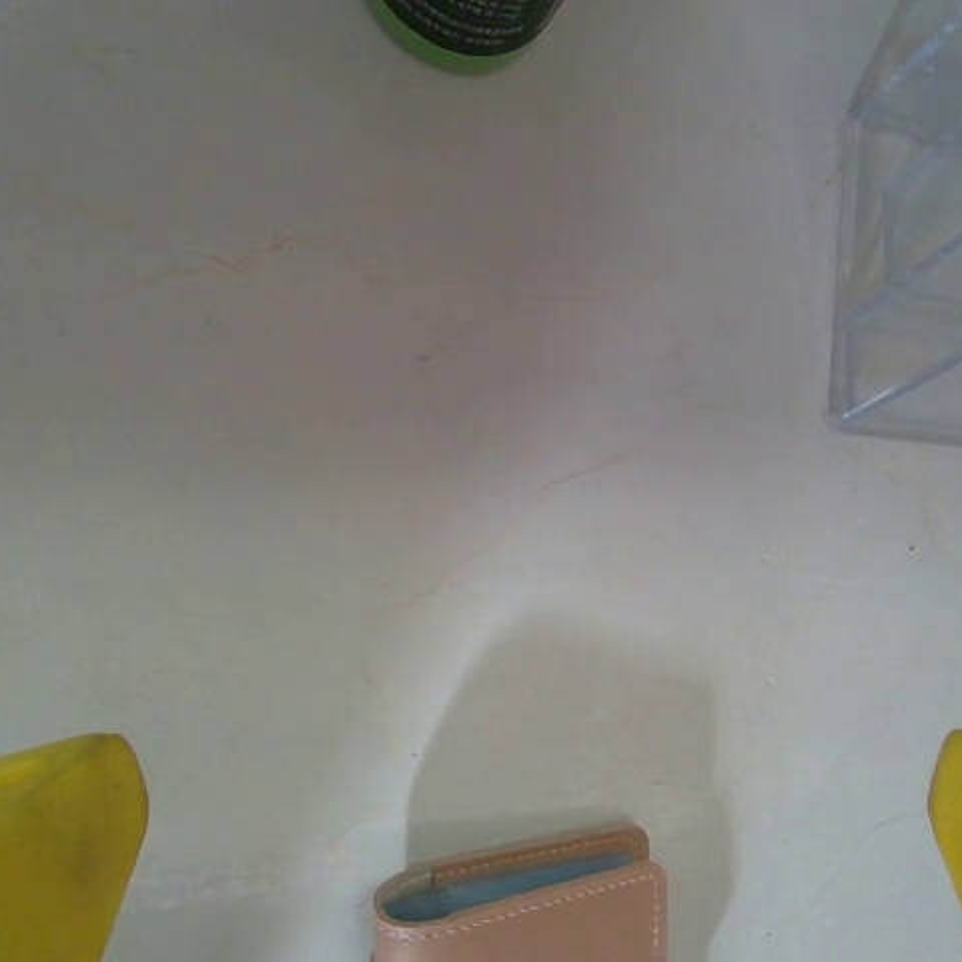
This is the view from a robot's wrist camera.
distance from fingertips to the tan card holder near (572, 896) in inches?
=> 4.6 in
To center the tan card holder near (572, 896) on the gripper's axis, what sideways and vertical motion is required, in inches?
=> 0.4 in to the right, 3.9 in down
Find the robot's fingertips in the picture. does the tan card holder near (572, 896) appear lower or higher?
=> lower
